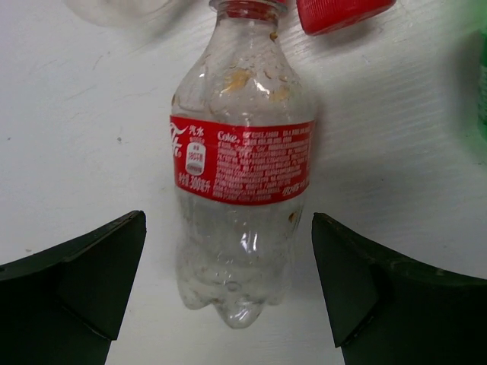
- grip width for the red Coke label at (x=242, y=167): 3 cm
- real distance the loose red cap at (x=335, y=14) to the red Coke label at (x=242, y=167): 6 cm
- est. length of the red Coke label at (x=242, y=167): 6 cm
